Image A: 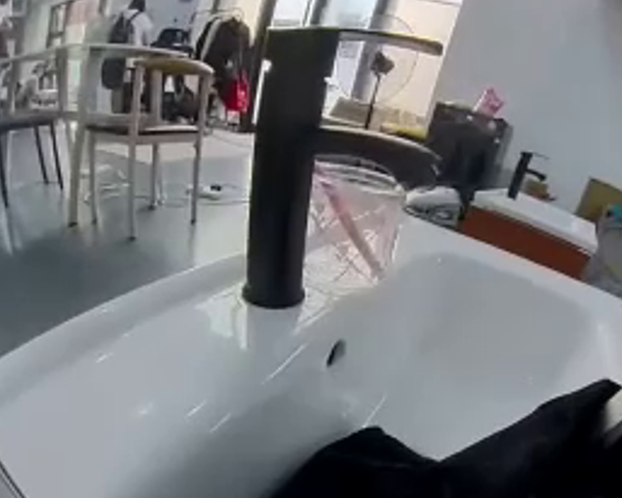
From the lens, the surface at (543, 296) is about 396mm away.
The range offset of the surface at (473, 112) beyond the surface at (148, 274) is 1239mm.
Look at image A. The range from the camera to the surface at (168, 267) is 1499mm.
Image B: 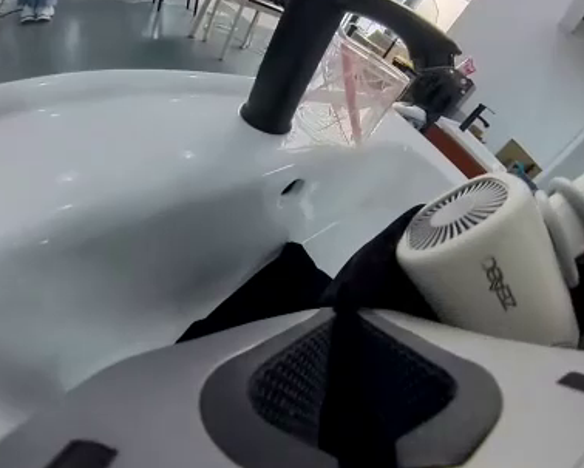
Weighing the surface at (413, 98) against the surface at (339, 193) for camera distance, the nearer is the surface at (339, 193).
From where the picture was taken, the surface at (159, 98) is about 143mm away.
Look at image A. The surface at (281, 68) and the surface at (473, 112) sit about 2893mm from each other.
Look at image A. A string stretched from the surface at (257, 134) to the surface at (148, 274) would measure 1330mm.
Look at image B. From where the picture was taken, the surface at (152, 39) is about 1119mm away.
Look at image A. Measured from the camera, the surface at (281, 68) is 222mm away.
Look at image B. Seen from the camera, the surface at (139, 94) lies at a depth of 135mm.
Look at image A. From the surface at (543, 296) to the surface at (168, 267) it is 1380mm.
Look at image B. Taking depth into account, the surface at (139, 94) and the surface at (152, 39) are 1688mm apart.
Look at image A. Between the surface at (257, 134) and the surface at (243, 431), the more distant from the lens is the surface at (257, 134).
